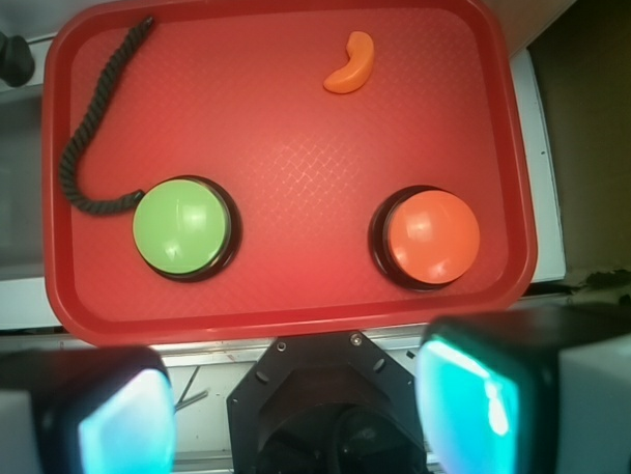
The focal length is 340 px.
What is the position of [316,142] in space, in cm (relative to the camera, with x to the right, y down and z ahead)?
(0.1, -8.2, 29.9)

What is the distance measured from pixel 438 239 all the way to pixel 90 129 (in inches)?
12.06

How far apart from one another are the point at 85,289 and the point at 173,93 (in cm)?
18.7

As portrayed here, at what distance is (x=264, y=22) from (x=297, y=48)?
0.04 m

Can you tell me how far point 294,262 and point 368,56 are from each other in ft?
0.62

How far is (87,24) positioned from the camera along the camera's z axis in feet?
0.93

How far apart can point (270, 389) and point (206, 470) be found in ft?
0.35

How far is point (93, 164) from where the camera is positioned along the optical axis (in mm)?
284

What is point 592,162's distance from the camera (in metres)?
0.29

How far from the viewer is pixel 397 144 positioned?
0.30 meters

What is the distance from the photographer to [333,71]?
0.30 metres

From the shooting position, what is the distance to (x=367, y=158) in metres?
0.30

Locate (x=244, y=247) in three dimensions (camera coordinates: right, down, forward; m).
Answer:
(-0.060, 0.009, 0.287)

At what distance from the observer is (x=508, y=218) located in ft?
1.01

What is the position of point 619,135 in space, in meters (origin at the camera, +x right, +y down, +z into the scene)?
(0.249, -0.084, 0.266)

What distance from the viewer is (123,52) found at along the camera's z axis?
28.8 centimetres

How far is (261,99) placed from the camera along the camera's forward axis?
29.8 centimetres

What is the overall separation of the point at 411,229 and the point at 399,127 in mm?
100
